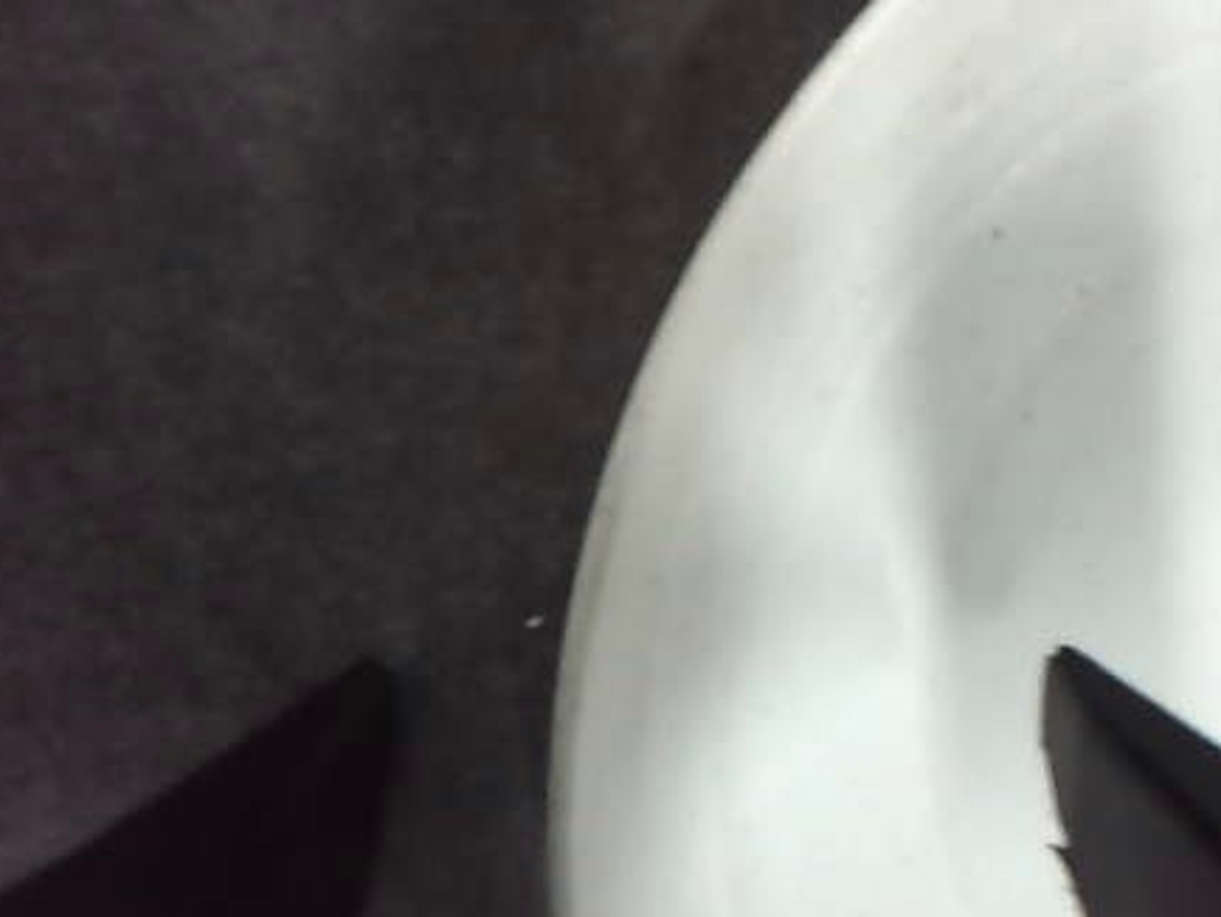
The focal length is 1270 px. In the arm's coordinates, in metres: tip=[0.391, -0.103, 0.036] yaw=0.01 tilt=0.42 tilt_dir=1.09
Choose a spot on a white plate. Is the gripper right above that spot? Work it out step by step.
White plate: at (1140, 313)
Spot straight below the gripper: (728, 688)
Error right in the picture ≈ 0.048 m
Error up in the picture ≈ 0.038 m
Picture right, in the arm's axes = (cos(yaw), sin(yaw)) = (cos(0.01), sin(0.01)) = (1.000, 0.010)
Picture up, in the arm's axes = (-sin(yaw), cos(yaw)) = (-0.010, 1.000)
Move = error right × picture right + error up × picture up = 0.048 × (1.000, 0.010) + 0.038 × (-0.010, 1.000) = (0.048, 0.038) m
Goal = tip + move = (0.391, -0.103) + (0.048, 0.038) = (0.439, -0.065) m
Distance to move = √(0.048² + 0.038²) = 0.061 m
Lined up (within 0.02 m)? 0.061 ≥ 0.02, so no
